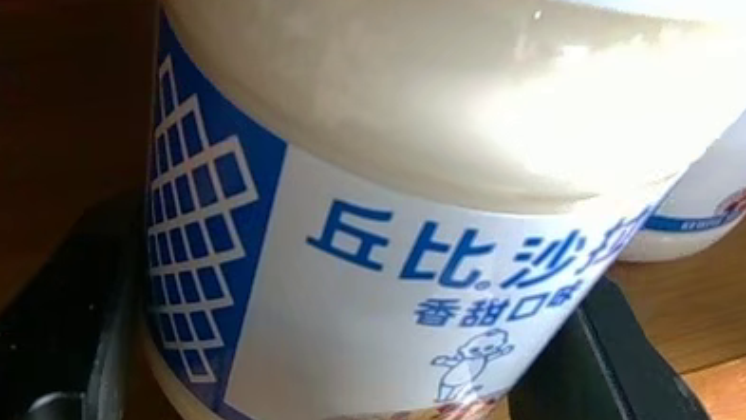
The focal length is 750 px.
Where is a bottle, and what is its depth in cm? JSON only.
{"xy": [439, 27], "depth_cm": 5.5}
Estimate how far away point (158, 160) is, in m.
0.080
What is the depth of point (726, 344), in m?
0.145
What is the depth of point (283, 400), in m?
0.084
